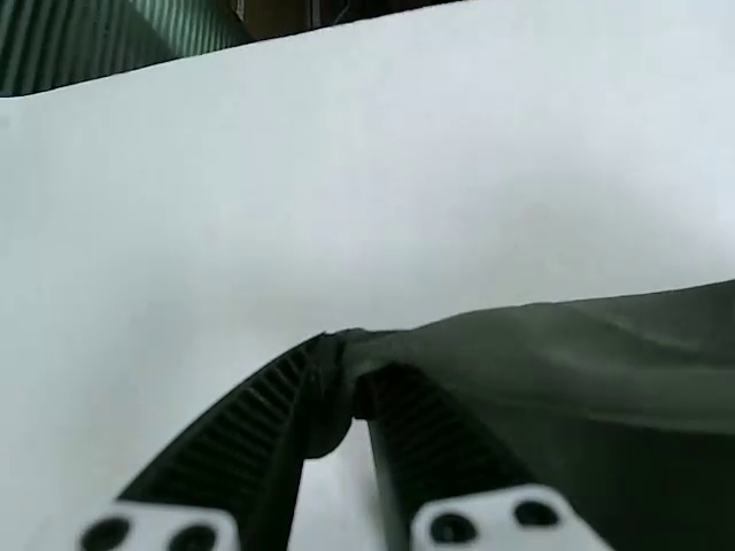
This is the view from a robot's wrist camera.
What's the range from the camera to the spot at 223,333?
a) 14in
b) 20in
a
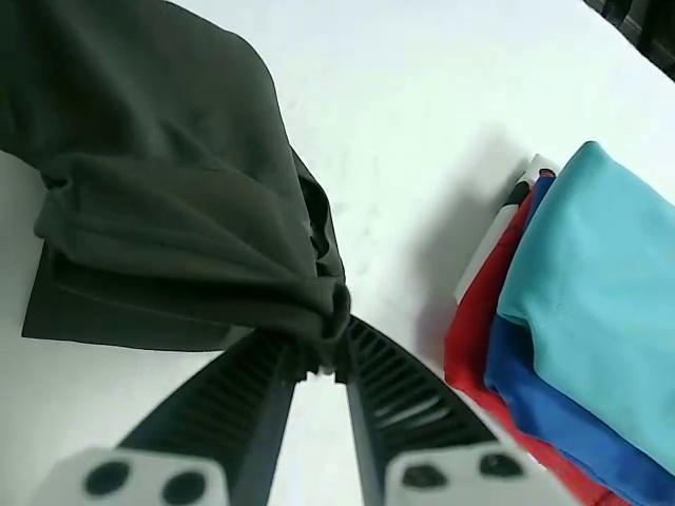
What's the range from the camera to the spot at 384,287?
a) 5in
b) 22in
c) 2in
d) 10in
d
